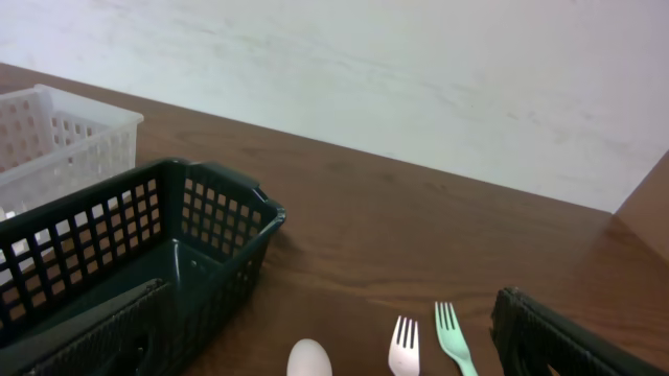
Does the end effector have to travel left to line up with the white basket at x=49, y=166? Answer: Yep
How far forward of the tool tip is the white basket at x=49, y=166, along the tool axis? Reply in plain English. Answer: Looking down the gripper's axis, the fingertips are behind the white basket at x=49, y=166 by 0.171 m.
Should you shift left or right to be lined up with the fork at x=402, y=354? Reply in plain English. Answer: Measured against the claw, the fork at x=402, y=354 lies right.
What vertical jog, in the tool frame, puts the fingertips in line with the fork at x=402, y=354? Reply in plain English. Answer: The up/down offset of the fork at x=402, y=354 from the tool axis, in the end effector's frame, is 0.172 m down.
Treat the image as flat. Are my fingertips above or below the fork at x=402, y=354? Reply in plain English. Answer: The fingertips appear above the fork at x=402, y=354 in the image.
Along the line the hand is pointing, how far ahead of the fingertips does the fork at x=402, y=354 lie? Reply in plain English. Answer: Counting only the direction the gripper points, the fork at x=402, y=354 is ahead of the jaw tips by 0.126 m.
